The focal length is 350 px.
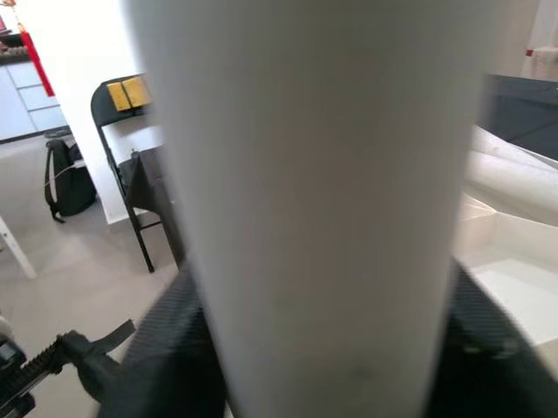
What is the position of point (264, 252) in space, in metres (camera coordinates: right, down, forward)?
(-0.002, 0.008, 0.058)

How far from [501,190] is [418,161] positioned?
0.31 m

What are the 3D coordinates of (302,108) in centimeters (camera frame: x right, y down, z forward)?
(0.3, -1.3, 4.7)

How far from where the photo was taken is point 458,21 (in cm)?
4.5

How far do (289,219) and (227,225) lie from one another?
0.01 meters

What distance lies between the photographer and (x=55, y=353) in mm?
254

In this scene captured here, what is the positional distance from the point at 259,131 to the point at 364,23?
0.02 m

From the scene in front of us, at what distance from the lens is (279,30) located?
0.04 meters

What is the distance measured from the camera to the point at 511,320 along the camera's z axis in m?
0.07

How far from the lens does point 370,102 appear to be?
46mm

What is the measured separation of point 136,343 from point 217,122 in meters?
0.04

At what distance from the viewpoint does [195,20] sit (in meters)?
0.05

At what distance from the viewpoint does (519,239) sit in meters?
0.28

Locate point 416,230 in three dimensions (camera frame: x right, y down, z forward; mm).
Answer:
(21, 4, 55)

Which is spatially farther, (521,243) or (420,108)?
(521,243)

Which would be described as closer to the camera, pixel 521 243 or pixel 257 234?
pixel 257 234

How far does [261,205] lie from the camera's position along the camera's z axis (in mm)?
54

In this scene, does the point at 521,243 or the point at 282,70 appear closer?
the point at 282,70

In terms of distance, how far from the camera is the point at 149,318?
0.06 metres
